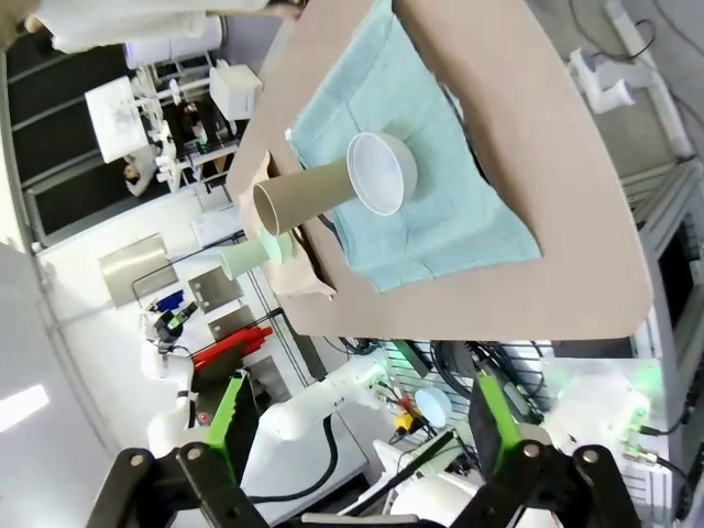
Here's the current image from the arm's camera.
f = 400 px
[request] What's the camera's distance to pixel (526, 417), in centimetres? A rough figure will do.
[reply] 69
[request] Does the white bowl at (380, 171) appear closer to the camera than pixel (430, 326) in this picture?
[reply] yes
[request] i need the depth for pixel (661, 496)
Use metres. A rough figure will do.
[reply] 0.49
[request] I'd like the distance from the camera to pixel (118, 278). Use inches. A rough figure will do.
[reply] 142
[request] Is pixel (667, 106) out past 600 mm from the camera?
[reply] yes
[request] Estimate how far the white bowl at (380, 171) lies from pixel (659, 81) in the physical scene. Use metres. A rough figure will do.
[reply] 0.93
